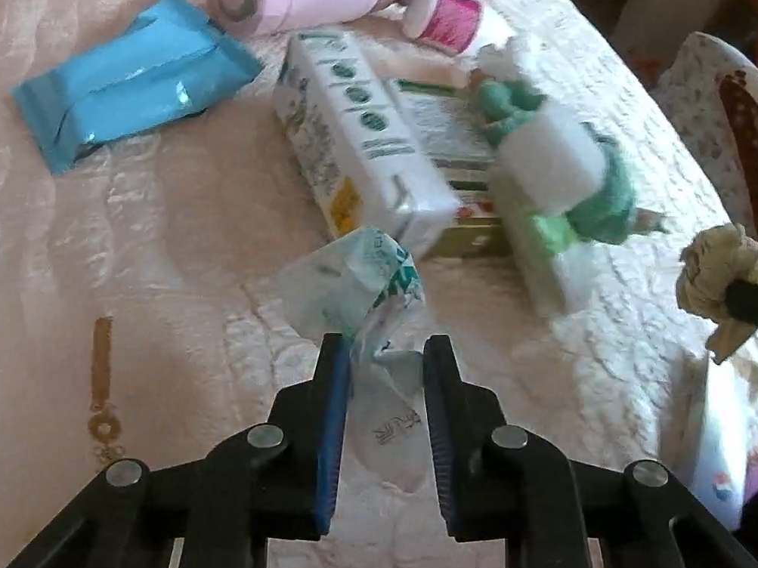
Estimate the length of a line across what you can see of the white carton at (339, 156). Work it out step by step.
Actual size ≈ 5.1 cm
Endpoints: (306, 178), (401, 117)
Size in pixels = √((401 − 306)² + (178 − 117)²) = 113 px
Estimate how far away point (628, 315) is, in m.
0.251
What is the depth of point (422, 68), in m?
0.323
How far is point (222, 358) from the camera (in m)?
0.165
